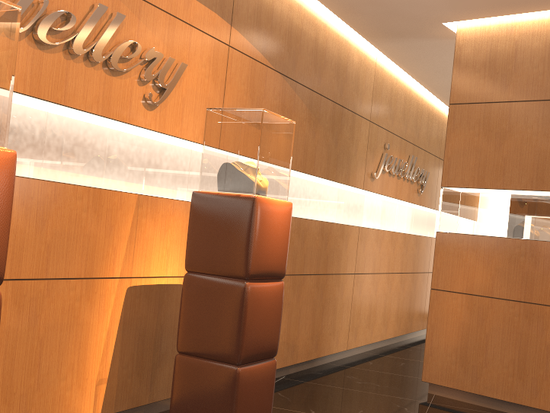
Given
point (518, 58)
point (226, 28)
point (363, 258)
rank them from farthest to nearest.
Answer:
point (363, 258) > point (518, 58) > point (226, 28)

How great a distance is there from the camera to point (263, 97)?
5369mm

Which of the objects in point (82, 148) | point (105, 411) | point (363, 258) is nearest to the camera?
point (82, 148)

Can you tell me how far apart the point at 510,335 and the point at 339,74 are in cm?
290

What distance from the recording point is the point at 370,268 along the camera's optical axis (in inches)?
302

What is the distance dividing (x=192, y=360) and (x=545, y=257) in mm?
3053

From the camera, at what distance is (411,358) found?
25.3 feet

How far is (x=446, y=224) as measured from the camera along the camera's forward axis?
5.96m

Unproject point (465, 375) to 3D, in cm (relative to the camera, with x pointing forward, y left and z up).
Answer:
(570, -163, -145)

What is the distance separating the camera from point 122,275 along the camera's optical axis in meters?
4.10

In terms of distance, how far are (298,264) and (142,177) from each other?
2266 millimetres

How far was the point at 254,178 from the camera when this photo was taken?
153 inches

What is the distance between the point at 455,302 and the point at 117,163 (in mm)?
3275

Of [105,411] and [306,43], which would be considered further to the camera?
[306,43]

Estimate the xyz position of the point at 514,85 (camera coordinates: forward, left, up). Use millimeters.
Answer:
(5677, -2025, 1020)

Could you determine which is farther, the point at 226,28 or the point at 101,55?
the point at 226,28

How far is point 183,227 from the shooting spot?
4.59 meters

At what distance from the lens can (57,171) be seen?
11.9ft

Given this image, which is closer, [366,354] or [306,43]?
[306,43]

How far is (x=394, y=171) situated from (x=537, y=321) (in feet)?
10.0

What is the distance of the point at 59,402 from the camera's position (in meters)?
3.72

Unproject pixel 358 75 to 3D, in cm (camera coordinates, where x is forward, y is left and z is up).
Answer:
(696, -86, 135)

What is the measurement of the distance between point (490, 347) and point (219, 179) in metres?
2.98
